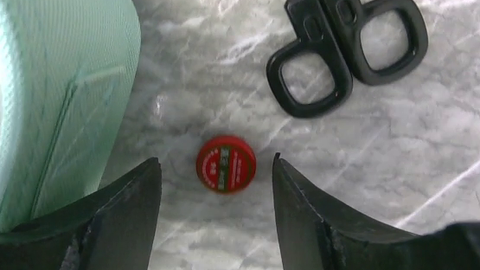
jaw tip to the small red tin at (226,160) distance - 0.7 centimeters
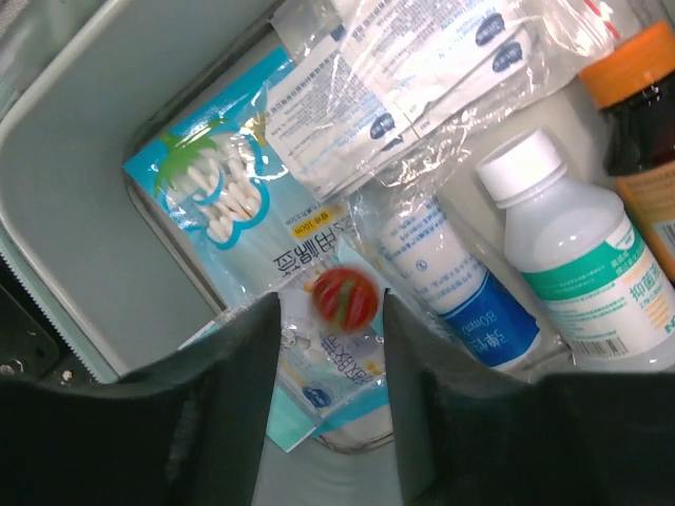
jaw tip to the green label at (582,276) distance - 9.1 centimeters
